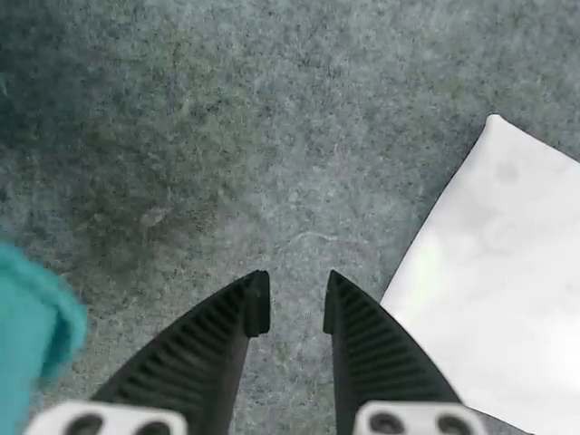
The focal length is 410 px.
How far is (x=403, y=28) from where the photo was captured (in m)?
0.21

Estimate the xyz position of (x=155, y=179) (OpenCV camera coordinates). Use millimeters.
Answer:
(-71, -19, 225)

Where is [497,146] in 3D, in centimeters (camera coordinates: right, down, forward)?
(11.0, -3.5, 21.6)

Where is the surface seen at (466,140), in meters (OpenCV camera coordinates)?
(0.096, -0.039, 0.220)

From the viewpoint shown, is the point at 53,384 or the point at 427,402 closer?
the point at 427,402

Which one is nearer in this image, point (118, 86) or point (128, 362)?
point (128, 362)

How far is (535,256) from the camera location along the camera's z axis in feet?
0.75

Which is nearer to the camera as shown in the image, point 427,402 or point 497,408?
point 427,402

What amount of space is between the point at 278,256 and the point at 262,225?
2.0 centimetres

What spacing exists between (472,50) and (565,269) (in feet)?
0.43

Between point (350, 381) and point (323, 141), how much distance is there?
0.501ft

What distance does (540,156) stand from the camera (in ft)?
0.72

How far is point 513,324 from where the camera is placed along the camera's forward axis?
23.8 cm

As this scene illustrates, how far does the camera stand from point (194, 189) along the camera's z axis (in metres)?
0.23

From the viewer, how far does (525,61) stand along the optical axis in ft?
0.70

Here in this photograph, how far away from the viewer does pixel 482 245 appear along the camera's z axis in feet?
0.73

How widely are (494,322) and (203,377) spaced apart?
203 mm

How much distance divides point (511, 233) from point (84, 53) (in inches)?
9.55

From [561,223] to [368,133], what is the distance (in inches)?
4.62

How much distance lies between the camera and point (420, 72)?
8.36 inches

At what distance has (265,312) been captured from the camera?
0.13m
